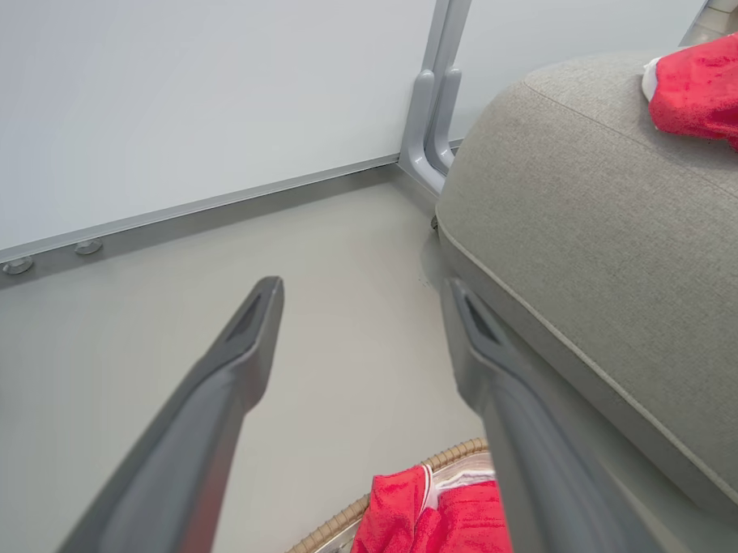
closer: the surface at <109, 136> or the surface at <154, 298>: surface at <109, 136>
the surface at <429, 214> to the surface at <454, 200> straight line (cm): 24.3
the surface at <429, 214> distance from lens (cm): 78.1
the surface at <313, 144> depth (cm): 65.0
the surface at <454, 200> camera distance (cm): 53.8
